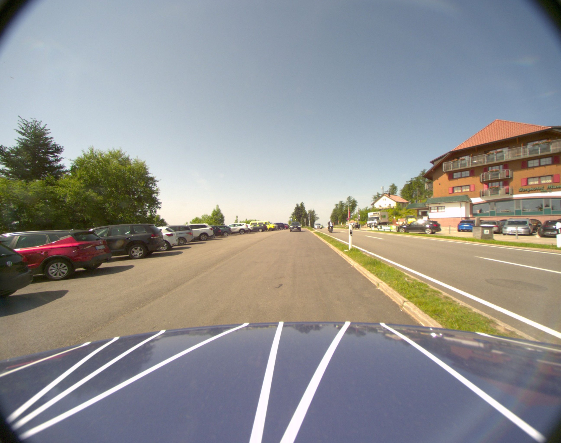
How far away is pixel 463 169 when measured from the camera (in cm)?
3849

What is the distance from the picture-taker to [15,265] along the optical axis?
4.29m

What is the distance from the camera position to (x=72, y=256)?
6050mm

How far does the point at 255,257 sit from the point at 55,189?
1455 centimetres

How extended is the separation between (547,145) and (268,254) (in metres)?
49.7

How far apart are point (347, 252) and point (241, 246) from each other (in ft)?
24.9

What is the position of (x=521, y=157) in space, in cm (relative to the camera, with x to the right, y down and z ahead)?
(3879, -1070, 3186)

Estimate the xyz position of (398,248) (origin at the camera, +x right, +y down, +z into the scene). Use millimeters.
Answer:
(6528, 1379, 11036)

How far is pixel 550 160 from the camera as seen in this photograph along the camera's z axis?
30.7 meters

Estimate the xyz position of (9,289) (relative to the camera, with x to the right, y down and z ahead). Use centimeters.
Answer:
(-563, 136, 408)

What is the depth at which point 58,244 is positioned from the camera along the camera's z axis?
6015mm

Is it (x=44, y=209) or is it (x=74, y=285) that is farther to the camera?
(x=44, y=209)

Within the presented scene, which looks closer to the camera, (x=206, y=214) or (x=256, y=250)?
(x=256, y=250)

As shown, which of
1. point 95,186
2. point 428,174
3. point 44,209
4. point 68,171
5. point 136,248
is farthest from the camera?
point 428,174

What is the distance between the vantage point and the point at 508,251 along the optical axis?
31.6ft

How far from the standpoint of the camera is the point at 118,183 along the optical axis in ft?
62.9

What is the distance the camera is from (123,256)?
9.16 meters

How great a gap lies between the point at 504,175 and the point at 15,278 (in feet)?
175

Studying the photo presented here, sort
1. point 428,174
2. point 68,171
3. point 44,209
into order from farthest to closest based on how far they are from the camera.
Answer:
point 428,174, point 68,171, point 44,209

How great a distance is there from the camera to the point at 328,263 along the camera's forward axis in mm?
7613

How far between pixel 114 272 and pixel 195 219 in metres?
27.8

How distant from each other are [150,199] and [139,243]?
1050 cm
